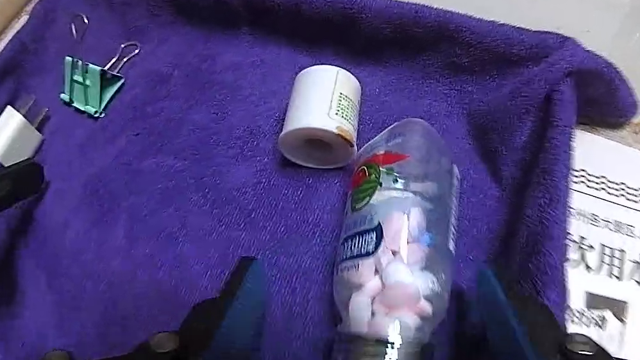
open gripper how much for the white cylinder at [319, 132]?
Roughly 27 millimeters
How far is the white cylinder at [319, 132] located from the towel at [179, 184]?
Roughly 68 millimeters
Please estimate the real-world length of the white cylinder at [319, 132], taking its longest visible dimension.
Roughly 40 millimeters
